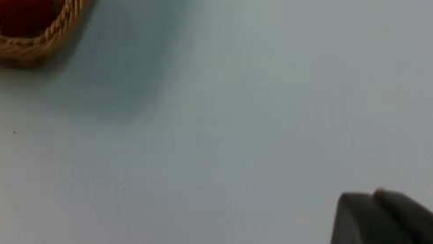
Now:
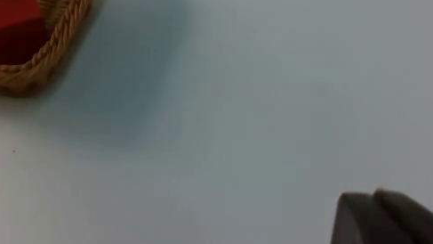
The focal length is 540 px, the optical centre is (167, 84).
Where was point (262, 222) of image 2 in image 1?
[266, 203]
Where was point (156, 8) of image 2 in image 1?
out of view
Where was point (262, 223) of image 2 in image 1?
[266, 205]
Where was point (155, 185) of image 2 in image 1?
[158, 164]
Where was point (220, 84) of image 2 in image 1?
[224, 62]
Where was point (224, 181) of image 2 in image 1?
[228, 161]
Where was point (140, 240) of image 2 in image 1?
[142, 219]
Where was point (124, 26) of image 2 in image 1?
out of view
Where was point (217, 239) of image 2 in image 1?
[220, 219]
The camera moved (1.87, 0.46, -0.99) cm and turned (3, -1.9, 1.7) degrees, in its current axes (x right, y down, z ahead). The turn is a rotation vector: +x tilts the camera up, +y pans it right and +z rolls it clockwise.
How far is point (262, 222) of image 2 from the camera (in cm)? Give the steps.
Match in image 1: (266, 203)
Lens distortion: small
With the camera's turn undone = (266, 203) rotated by (-3, 1.9, -1.7) degrees = (290, 231)
Shift in x = 290 - 262 = 28 px
Pixels from centre = 290 - 167 = 123 px
Depth = (focal length · move right - pixels from centre · move ahead) / shift = (540 · 1.87 - 123 · (-0.99)) / 28 = (1009.8 - (-121.77)) / 28 = 1131.57 / 28 = 40.4 cm
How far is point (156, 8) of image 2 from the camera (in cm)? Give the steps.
Match in image 1: out of view, so can't triangulate
Depth by eye ≈ 55.7 cm
